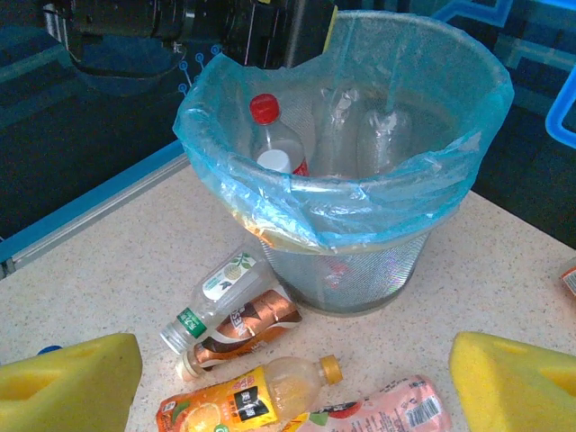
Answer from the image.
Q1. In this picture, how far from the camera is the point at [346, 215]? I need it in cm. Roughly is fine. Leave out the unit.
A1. 27

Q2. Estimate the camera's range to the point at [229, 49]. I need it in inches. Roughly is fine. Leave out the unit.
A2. 11

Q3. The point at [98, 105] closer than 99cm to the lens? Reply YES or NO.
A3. YES

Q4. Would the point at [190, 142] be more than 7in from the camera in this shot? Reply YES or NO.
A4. YES

